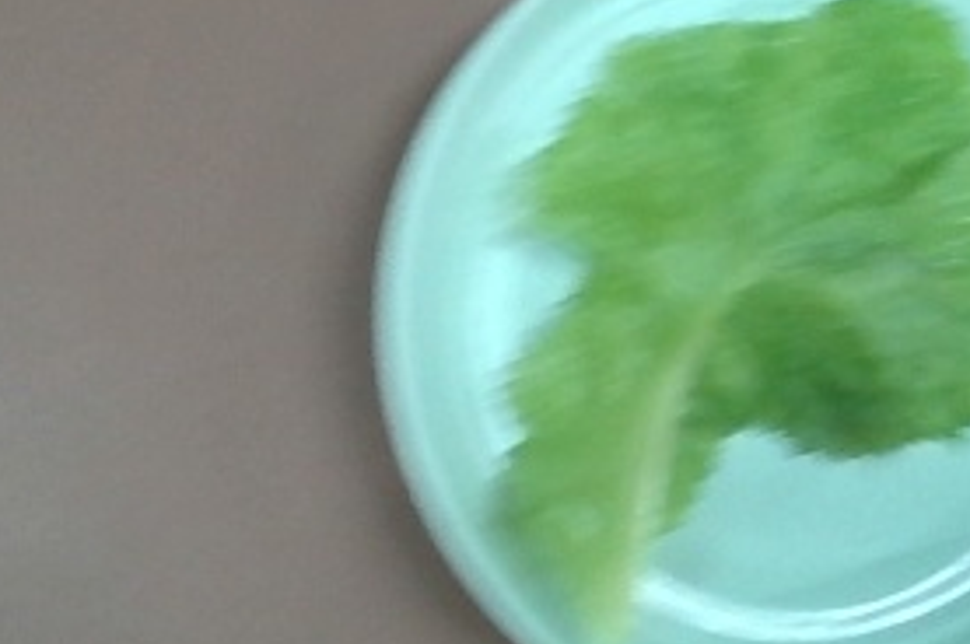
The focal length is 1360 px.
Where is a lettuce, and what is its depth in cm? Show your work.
Position in the image: (838, 250)
Edge pixels: (640, 39), (857, 455)
Size in pixels = √((857 - 640)² + (455 - 39)²) = 469 px
True size ≈ 11.0 cm
Distance from the camera = focal length · true size / size in pixels = 1360 · 11.0 / 469 = 31.9 cm
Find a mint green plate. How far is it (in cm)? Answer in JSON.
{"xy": [915, 600], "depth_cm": 31.2}
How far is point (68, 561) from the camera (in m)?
0.323
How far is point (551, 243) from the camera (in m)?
0.321
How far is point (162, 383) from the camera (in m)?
0.328
